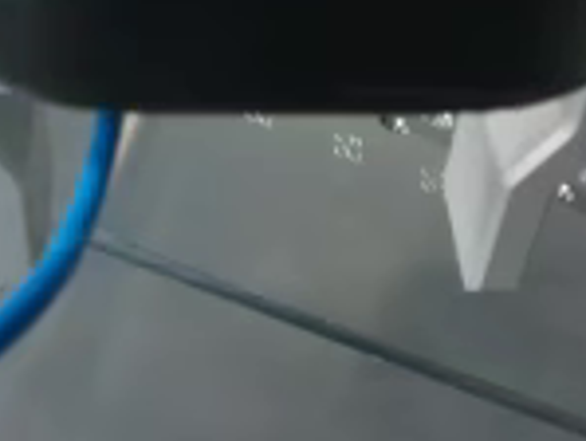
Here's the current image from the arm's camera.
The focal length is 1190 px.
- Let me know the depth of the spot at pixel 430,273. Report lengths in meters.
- ~0.232 m
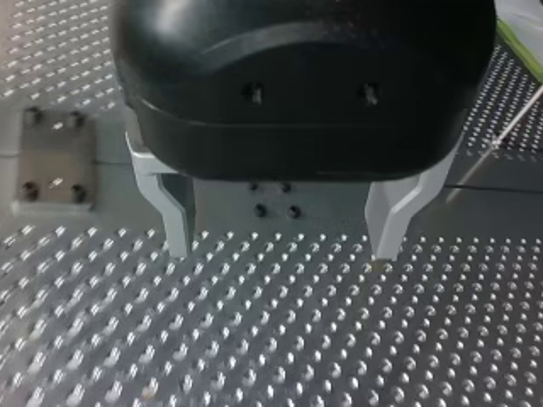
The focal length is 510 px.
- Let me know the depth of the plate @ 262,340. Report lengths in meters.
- ~0.333 m
